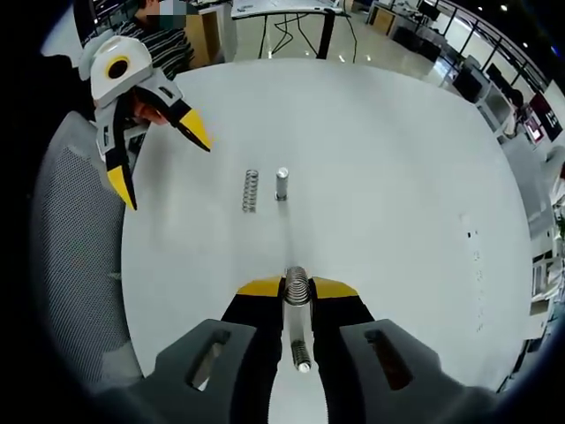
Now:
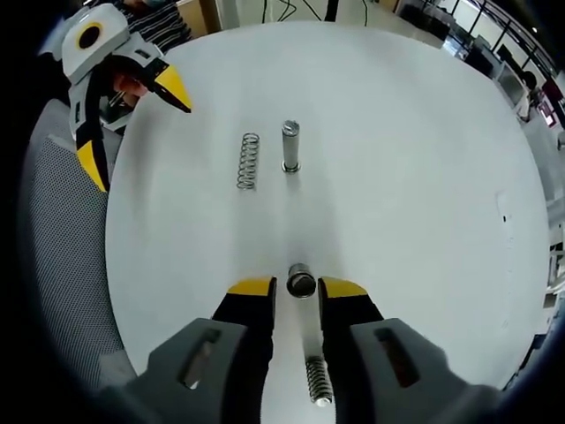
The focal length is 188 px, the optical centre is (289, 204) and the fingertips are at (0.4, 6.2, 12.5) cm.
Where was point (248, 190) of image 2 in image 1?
[250, 213]
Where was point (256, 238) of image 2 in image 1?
[256, 248]
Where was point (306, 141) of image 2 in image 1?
[297, 173]
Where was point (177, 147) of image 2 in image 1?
[192, 174]
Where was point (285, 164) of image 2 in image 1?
[277, 194]
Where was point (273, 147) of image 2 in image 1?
[269, 182]
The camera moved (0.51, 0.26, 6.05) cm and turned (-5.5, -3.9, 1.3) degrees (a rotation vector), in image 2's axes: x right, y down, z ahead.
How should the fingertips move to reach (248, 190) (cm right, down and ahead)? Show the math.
Match in image 1: (250, 213)
Lens distortion: small
With the camera's turn undone = (250, 213) rotated by (5.5, 3.9, -1.3) degrees = (263, 196)
Disparity in x = 263 - 248 = 15 px
Pixels from centre = 263 - 289 = -26 px
Depth = (focal length × move right - pixels from centre × move ahead) / disparity = (188 × 0.51 - (-26) × 6.05) / 15 = (95.88 - (-157.3)) / 15 = 253.18 / 15 = 16.9 cm
Right of the camera = (x - centre x) × depth / focal length = (248 - 289) × 16.9 / 188 = -3.7 cm
Down from the camera = (y - centre y) × depth / focal length = (190 - 204) × 16.9 / 188 = -1.3 cm
From the fingertips = (right, down, depth) - fingertips = (-3.7, -1.3, 16.9) - (0.4, 6.2, 12.5) = (-4.1, -7.5, 4.4) cm
Is that point where the fingertips would close? no
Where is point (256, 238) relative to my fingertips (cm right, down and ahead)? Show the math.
Match in image 1: (256, 248)
Lens distortion: small
With the camera's turn undone = (256, 248) rotated by (5.5, 3.9, -1.3) degrees = (270, 230)
Disparity in x = 270 - 256 = 14 px
Pixels from centre = 270 - 289 = -19 px
Depth = (focal length × move right - pixels from centre × move ahead) / disparity = (188 × 0.51 - (-19) × 6.05) / 14 = (95.88 - (-114.95)) / 14 = 210.83 / 14 = 15.1 cm
Right of the camera = (x - centre x) × depth / focal length = (256 - 289) × 15.1 / 188 = -2.7 cm
Down from the camera = (y - centre y) × depth / focal length = (238 - 204) × 15.1 / 188 = 2.7 cm
From the fingertips = (right, down, depth) - fingertips = (-2.7, 2.7, 15.1) - (0.4, 6.2, 12.5) = (-3.1, -3.5, 2.6) cm
Is that point where the fingertips would close? no
